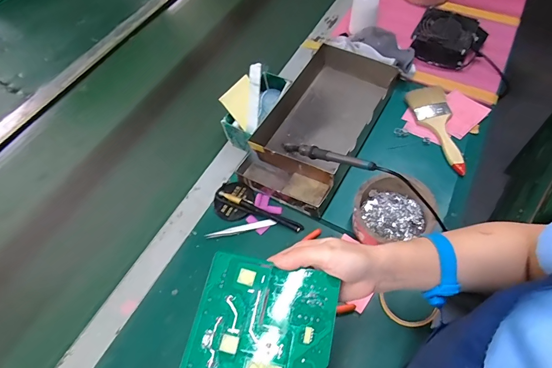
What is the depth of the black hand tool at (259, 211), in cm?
54.8
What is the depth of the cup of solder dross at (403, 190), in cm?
52.2
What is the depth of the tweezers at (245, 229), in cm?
54.5
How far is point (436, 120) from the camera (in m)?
0.61
